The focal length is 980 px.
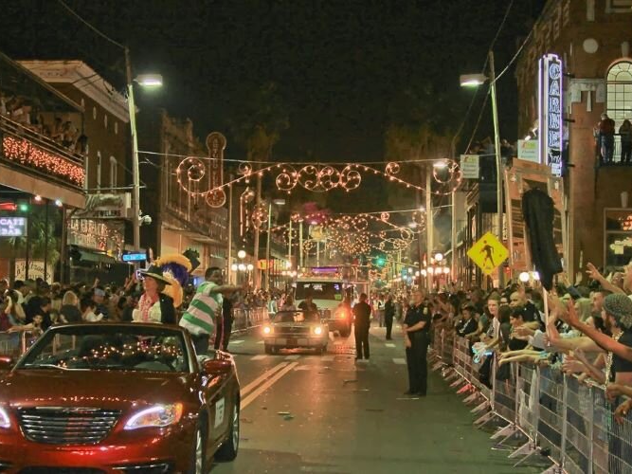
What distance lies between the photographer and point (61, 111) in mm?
32346

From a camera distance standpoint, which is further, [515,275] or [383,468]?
[515,275]

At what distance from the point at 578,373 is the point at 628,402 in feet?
9.05

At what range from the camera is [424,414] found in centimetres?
1494

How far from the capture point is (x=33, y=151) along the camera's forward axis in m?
26.0

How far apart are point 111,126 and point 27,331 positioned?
92.6ft

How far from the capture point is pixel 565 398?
9.16 m

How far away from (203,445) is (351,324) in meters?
31.6

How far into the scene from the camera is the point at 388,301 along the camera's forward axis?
3885 cm

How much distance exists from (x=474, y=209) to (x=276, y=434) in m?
41.6

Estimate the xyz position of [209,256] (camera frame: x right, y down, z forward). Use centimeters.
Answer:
(-764, 140, 7053)

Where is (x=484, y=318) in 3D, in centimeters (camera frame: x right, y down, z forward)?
(322, 155, 1865)

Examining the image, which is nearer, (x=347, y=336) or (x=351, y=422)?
(x=351, y=422)

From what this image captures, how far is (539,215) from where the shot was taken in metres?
12.0

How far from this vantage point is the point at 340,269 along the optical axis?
5568 cm

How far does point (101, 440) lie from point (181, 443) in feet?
2.19

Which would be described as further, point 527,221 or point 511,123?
point 511,123

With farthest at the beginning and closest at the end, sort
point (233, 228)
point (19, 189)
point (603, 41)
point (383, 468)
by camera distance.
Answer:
point (233, 228) > point (603, 41) > point (19, 189) > point (383, 468)

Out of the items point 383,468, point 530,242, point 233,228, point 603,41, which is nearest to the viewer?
point 383,468

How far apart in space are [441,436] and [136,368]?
17.0 feet

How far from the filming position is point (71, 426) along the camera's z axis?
7.70 m

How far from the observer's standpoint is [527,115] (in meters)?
38.8

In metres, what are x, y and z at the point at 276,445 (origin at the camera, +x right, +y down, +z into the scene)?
(-0.47, 2.46, 11.58)
